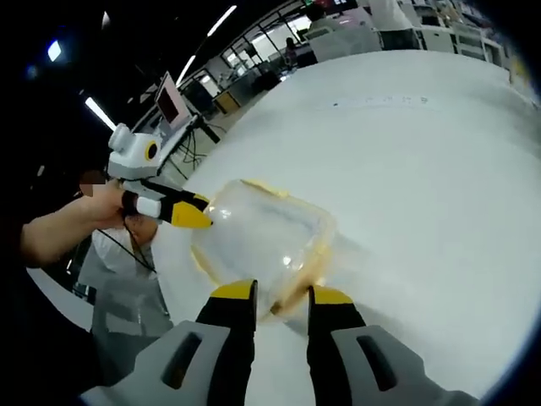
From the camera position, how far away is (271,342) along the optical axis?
15.6 centimetres

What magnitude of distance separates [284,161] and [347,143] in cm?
12.1

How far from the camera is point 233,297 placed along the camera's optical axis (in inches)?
3.40

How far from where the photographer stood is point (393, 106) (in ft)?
0.82

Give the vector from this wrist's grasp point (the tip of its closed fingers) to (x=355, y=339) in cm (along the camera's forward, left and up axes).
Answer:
(-7.7, -1.9, 0.4)

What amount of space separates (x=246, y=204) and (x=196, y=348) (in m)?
0.15

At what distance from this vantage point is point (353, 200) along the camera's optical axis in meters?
0.20

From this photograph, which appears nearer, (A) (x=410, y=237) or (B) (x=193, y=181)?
(A) (x=410, y=237)

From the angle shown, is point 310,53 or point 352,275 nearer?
point 352,275

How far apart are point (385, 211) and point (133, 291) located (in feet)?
1.73

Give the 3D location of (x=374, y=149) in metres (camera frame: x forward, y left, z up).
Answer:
(0.226, -0.143, 0.083)

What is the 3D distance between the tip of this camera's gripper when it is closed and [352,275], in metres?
0.07

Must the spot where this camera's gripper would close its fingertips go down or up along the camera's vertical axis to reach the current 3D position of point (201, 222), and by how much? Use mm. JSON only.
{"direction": "up", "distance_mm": 37}

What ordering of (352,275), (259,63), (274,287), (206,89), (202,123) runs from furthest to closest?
(206,89) > (259,63) > (202,123) > (352,275) > (274,287)

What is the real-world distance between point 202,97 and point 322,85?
4886 millimetres

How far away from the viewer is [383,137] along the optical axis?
9.00 inches

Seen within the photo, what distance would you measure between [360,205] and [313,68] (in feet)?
2.81

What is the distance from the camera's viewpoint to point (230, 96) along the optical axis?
12.464 feet

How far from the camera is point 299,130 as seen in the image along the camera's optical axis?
1.210ft

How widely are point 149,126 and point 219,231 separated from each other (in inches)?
218.74

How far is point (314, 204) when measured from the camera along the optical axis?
233 mm

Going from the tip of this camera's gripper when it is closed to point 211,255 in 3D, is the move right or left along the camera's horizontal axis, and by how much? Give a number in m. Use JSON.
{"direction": "left", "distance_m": 0.083}

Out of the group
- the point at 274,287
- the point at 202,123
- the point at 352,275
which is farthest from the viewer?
the point at 202,123

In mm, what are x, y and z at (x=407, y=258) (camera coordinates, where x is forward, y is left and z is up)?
(132, -124, -50)

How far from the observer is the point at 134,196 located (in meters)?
0.17

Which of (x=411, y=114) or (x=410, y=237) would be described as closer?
(x=410, y=237)

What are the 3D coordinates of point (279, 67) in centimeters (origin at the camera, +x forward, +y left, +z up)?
(347.8, -5.5, 343.9)
